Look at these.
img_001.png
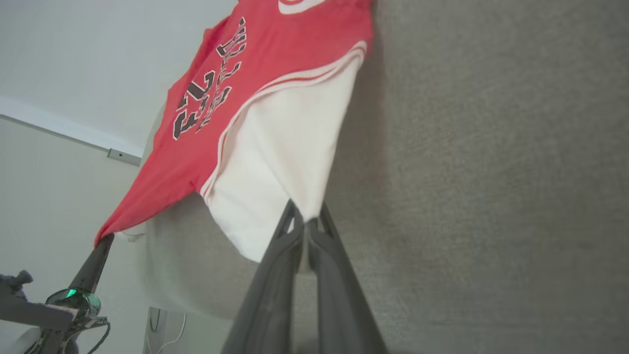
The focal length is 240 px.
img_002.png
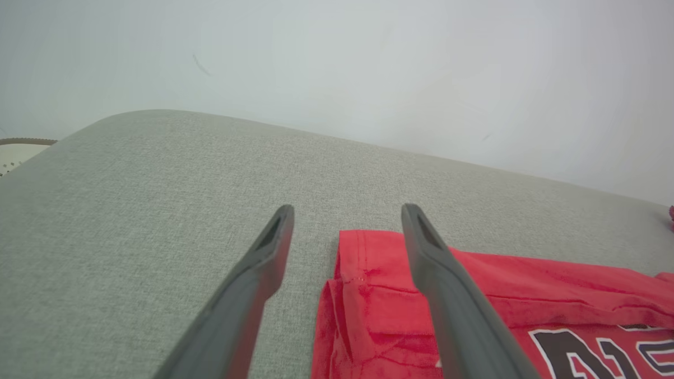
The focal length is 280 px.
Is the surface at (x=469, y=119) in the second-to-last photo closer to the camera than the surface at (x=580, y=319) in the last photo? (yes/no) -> Yes
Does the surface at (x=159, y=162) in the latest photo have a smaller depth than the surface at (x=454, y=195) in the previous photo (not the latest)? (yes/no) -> No
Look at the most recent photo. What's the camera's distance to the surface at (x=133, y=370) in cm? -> 12.8 cm
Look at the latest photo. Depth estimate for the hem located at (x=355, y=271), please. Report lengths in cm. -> 16.0 cm
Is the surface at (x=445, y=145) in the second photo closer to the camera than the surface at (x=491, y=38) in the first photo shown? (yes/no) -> No
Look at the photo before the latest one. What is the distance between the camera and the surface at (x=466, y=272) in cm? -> 9.4 cm
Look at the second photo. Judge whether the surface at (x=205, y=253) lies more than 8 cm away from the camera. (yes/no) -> Yes
